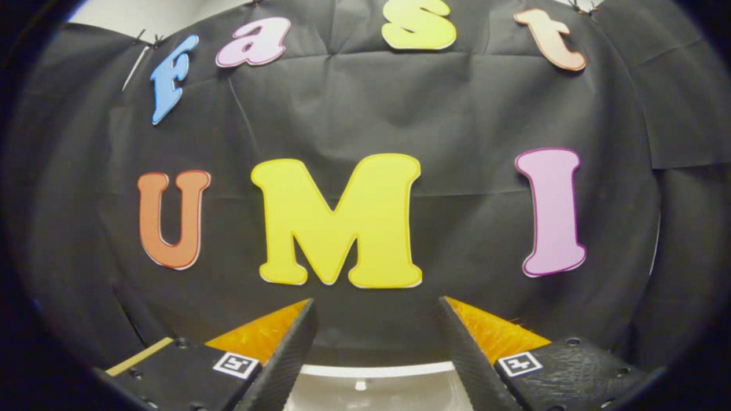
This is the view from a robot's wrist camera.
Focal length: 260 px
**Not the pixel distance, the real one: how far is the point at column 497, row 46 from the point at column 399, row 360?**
roughly 905 mm

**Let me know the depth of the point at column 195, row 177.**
roughly 524 mm

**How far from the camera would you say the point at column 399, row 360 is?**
roughly 475 mm

